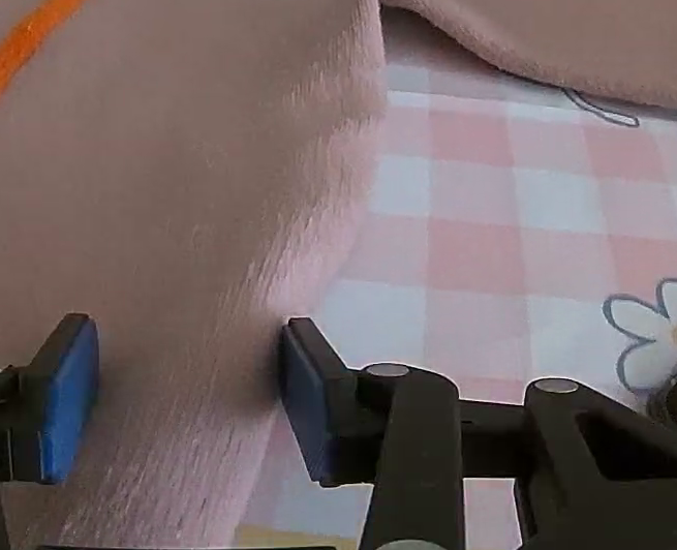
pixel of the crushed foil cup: no crushed foil cup visible
the checked table at (x=506, y=188) distance from lens (inches): 9
point (x=601, y=327) camera range (inches): 7
